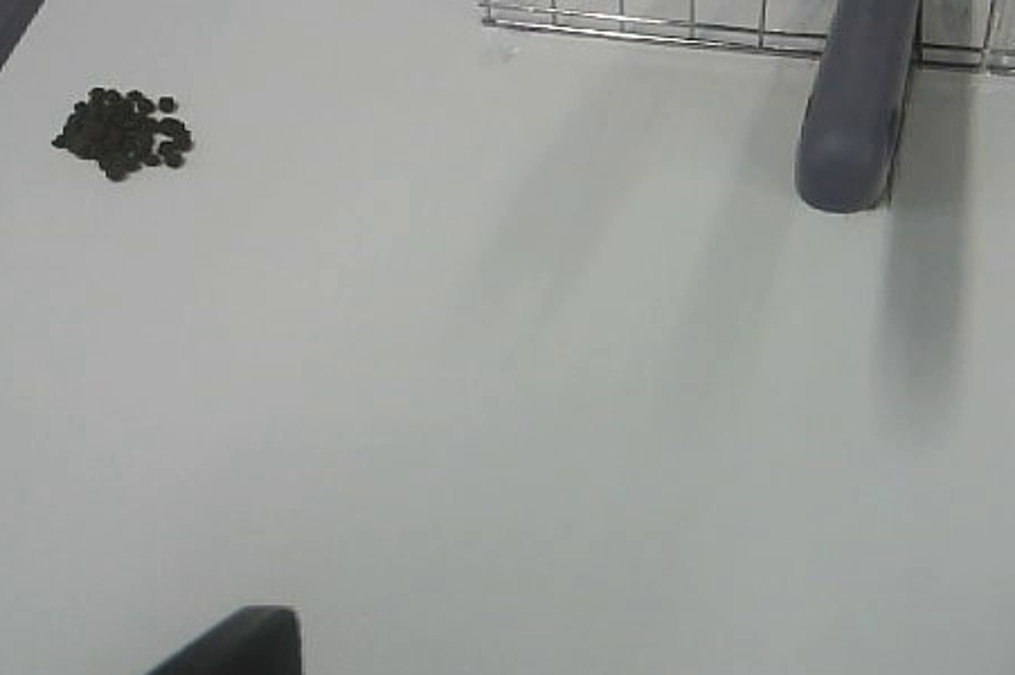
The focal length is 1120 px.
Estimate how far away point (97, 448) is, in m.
0.42
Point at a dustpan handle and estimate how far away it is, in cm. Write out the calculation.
Pixel: (854, 111)
Opposite edges: (828, 41), (910, 57)
Apparent span = √((910 − 828)² + (57 − 41)²) = 84 px
Real span ≈ 2.6 cm
Distance = focal length × real span ÷ apparent span = 1120 × 2.6 ÷ 84 = 34.7 cm
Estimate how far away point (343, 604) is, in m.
0.38
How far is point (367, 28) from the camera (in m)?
0.59
